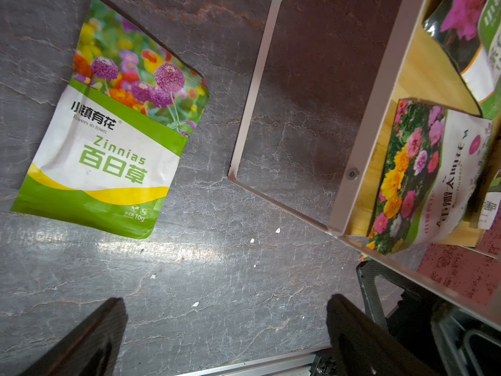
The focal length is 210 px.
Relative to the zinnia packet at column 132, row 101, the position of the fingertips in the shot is lower.
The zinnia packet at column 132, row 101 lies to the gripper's left.
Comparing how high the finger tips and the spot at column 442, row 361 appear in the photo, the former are higher.
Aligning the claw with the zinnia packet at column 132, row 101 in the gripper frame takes 9 centimeters left and 7 centimeters up.
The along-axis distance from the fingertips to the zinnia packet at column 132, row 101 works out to 15 centimeters.
